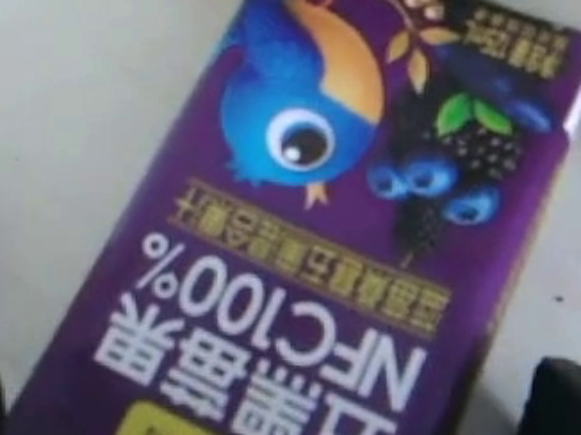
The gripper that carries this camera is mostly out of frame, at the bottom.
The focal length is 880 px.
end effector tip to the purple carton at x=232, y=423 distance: 2.3 cm
